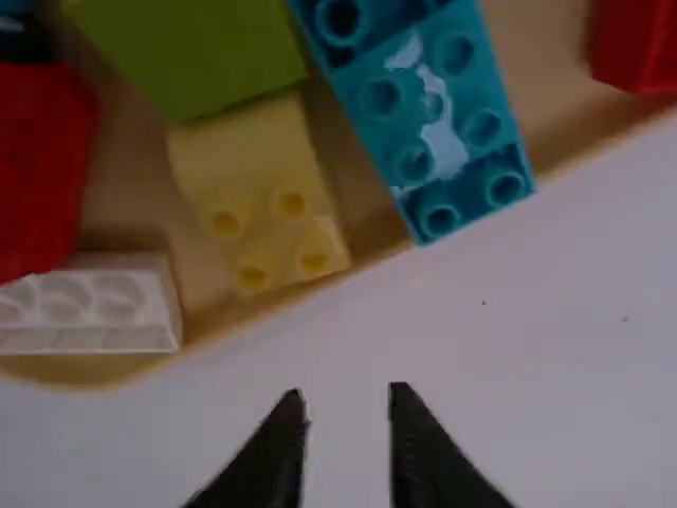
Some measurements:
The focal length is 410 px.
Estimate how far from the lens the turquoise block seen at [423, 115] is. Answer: Its depth is about 8.8 centimetres.
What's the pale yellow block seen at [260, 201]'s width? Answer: Around 3.2 centimetres across.
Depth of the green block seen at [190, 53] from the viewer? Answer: I'd estimate 7.6 centimetres.
